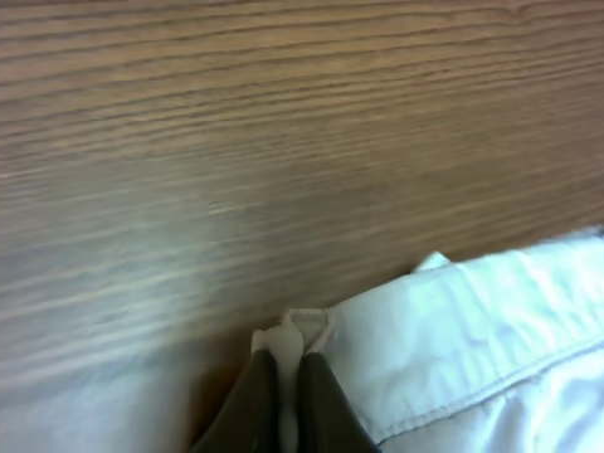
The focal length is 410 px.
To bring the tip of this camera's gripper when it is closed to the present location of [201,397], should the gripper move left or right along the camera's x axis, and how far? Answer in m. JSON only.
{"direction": "left", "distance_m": 0.037}

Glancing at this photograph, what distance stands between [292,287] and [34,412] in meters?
0.111

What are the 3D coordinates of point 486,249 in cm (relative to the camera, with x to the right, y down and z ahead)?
(9.5, 1.2, 21.3)

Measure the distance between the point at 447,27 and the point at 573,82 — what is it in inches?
3.46

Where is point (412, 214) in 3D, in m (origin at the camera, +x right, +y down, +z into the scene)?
(0.055, -0.006, 0.208)

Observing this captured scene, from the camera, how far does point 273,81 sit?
0.207 meters

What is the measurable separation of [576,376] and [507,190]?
0.101 m

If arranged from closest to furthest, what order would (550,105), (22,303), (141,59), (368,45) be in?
(22,303) < (141,59) < (368,45) < (550,105)

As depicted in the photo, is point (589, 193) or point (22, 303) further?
point (589, 193)

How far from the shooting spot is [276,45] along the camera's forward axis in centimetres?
21.2

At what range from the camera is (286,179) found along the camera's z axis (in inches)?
7.73

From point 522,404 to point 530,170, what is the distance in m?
0.136

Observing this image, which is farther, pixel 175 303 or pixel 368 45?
pixel 368 45

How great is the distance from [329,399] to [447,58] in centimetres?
22.5

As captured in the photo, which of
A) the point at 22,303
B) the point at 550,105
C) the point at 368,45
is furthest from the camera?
the point at 550,105

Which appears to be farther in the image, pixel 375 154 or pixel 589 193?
pixel 589 193

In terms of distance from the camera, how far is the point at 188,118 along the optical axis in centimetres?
19.1

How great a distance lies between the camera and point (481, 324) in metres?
0.161

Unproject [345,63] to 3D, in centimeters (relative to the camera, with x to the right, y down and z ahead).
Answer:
(2.3, -8.8, 22.0)

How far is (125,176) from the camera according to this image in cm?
17.8

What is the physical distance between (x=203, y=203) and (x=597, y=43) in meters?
0.276

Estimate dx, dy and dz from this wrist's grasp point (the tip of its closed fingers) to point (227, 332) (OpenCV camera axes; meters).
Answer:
(-0.028, 0.011, 0.078)

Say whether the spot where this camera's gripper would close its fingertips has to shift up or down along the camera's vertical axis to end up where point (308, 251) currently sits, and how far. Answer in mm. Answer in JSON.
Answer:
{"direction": "up", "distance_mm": 23}

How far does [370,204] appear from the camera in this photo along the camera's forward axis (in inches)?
8.02

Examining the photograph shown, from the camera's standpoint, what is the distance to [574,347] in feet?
0.542

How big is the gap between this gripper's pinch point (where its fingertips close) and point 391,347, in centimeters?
6.7

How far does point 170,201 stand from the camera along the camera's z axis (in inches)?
7.09
